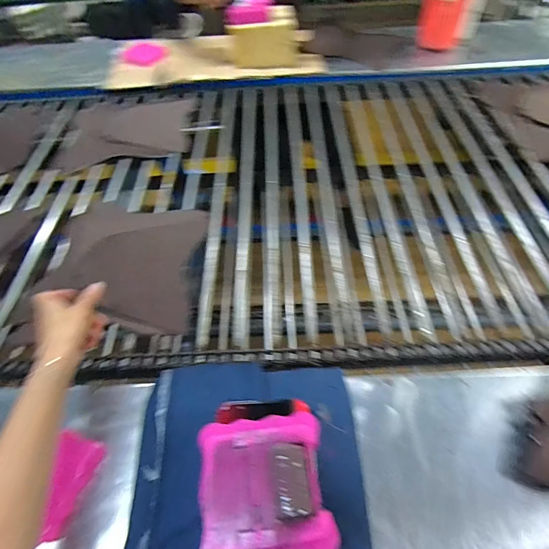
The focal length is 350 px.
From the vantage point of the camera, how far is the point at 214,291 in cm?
60.1

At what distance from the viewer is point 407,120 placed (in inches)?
34.45

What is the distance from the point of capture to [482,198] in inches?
27.57

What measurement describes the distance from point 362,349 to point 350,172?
42.2 centimetres

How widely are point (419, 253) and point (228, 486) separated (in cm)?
49.4

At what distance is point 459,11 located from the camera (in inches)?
39.20

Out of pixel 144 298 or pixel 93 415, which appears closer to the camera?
pixel 93 415

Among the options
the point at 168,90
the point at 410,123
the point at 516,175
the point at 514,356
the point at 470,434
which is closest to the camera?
the point at 470,434

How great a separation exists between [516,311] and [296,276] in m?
0.35

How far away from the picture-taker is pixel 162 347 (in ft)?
1.75

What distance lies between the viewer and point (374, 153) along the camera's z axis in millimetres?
808

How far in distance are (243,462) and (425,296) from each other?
0.40 meters

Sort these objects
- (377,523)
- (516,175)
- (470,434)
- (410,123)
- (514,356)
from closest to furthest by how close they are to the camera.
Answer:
1. (377,523)
2. (470,434)
3. (514,356)
4. (516,175)
5. (410,123)

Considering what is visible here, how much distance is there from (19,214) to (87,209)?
153 mm

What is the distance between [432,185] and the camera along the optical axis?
73.5 centimetres

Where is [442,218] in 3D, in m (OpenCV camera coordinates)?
(0.324, -0.107, 0.671)

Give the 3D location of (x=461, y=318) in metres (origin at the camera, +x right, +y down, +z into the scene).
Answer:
(0.294, 0.068, 0.547)

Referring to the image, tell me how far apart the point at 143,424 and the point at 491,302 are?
1.813 ft

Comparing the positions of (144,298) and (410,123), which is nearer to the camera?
(144,298)

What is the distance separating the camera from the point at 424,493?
1.322 ft

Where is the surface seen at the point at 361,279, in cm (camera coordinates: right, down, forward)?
(14.8, 0.9, 59.5)

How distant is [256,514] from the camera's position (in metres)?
0.28

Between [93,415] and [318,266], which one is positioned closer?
[93,415]
